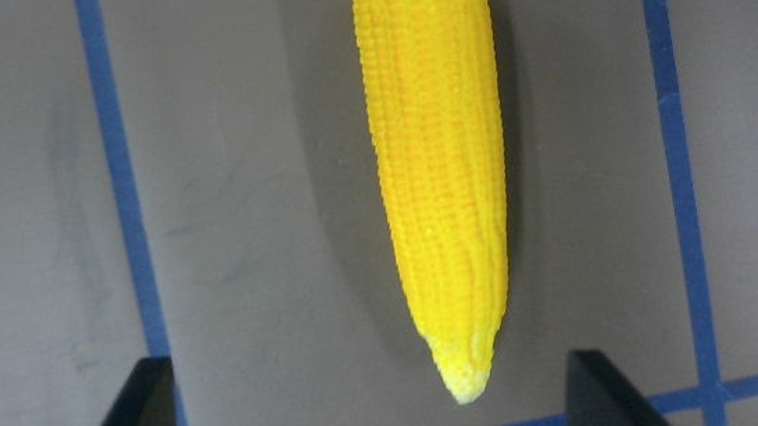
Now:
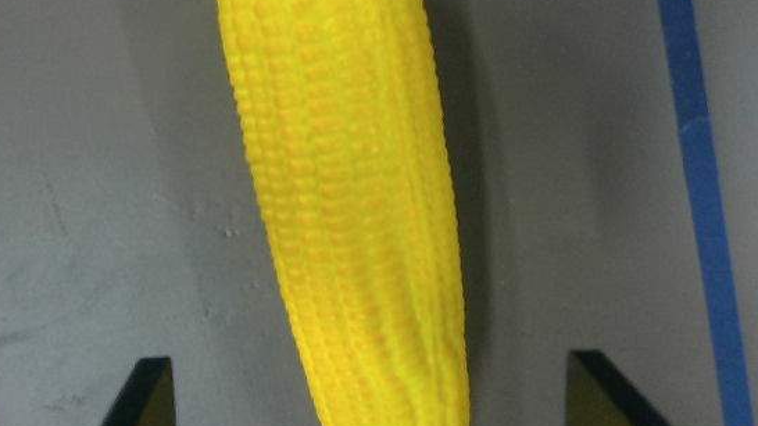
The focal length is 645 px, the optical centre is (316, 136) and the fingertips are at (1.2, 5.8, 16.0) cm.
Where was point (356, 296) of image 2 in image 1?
[439, 185]
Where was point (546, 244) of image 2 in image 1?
[563, 180]
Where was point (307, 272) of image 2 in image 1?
[406, 170]
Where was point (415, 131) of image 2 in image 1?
[481, 80]
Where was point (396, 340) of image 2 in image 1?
[463, 217]
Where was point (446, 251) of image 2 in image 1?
[497, 163]
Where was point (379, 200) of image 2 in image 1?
[458, 122]
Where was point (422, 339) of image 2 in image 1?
[480, 219]
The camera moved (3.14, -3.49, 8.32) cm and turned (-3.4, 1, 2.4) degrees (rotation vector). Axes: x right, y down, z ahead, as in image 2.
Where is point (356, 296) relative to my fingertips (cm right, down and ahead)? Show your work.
Match in image 1: (439, 185)
Lens distortion: small
With the camera's turn undone = (439, 185) rotated by (3.4, -1, -2.4) degrees = (428, 142)
Disparity in y = 142 − 296 = -154 px
Pixels from centre = 142 − 136 = 6 px
Depth = (focal length × move down − pixels from centre × move ahead) ÷ disparity = (645 × (-3.49) − 6 × 8.32) ÷ (-154) = (-2251.05 − 49.92) ÷ (-154) = -2300.97 ÷ (-154) = 14.9 cm
Right of the camera = (x − centre x) × depth ÷ focal length = (356 − 316) × 14.9 ÷ 645 = 0.9 cm
Down from the camera = (y − centre y) × depth ÷ focal length = (296 − 136) × 14.9 ÷ 645 = 3.7 cm
Offset = (right, down, depth) − fingertips = (0.9, 3.7, 14.9) − (1.2, 5.8, 16.0) = (-0.3, -2.1, -1.1) cm
Between the fingers? no
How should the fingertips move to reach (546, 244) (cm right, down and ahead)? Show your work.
Match in image 1: (563, 180)
Lens distortion: small
With the camera's turn undone = (563, 180) rotated by (3.4, -1, -2.4) degrees = (551, 131)
Disparity in y = 131 − 244 = -113 px
Pixels from centre = 131 − 136 = -5 px
Depth = (focal length × move down − pixels from centre × move ahead) ÷ disparity = (645 × (-3.49) − (-5) × 8.32) ÷ (-113) = (-2251.05 − (-41.6)) ÷ (-113) = -2209.45 ÷ (-113) = 19.6 cm
Right of the camera = (x − centre x) × depth ÷ focal length = (546 − 316) × 19.6 ÷ 645 = 7.0 cm
Down from the camera = (y − centre y) × depth ÷ focal length = (244 − 136) × 19.6 ÷ 645 = 3.3 cm
Offset = (right, down, depth) − fingertips = (7.0, 3.3, 19.6) − (1.2, 5.8, 16.0) = (5.8, -2.5, 3.6) cm
Between the fingers? no
